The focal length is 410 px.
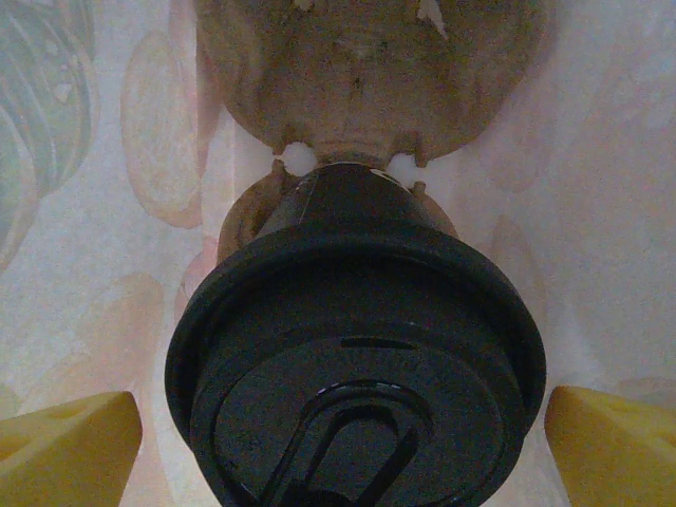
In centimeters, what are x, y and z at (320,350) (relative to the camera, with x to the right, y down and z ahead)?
(-0.3, 1.7, 7.3)

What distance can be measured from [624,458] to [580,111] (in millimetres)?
146

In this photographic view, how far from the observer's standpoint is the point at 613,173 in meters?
0.165

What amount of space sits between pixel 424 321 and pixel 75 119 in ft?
0.640

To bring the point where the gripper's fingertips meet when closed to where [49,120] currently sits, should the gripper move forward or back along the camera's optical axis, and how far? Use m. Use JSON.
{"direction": "forward", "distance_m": 0.097}

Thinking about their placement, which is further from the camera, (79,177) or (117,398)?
(79,177)

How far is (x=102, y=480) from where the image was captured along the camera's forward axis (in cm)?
8.1

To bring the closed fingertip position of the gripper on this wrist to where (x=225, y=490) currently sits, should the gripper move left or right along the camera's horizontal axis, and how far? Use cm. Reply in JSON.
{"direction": "left", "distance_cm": 2.5}

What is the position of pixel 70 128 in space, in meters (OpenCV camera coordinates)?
(-0.126, -0.059, 0.190)

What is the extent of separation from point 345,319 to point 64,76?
192mm

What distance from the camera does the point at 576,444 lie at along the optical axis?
84mm

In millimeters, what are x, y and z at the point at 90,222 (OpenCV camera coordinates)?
(-123, -16, 203)

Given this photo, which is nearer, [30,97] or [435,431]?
[435,431]

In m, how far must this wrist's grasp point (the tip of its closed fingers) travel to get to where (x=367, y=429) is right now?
0.015

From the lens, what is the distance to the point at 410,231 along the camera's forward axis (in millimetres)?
83

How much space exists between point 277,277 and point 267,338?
1.4 centimetres

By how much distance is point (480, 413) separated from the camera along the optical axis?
79mm

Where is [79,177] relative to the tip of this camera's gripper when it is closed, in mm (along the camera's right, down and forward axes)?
(-126, -72, 104)

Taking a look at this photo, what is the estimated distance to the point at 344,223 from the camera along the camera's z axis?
0.083 metres

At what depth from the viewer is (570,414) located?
0.085 m

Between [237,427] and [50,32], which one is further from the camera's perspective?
[50,32]

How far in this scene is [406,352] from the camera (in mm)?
73

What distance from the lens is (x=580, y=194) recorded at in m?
0.172

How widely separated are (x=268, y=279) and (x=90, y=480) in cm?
5.1

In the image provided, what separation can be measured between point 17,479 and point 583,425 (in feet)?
0.324
